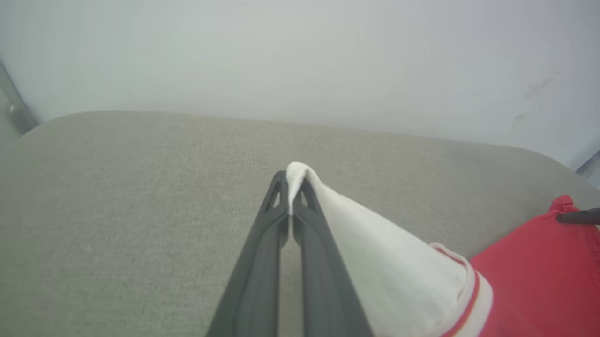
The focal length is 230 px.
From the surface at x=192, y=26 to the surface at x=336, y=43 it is 12 in.
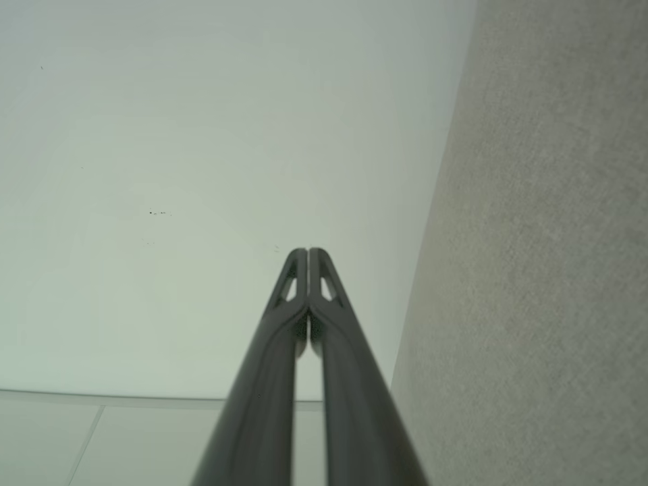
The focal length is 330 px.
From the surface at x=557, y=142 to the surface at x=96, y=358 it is 41 in.
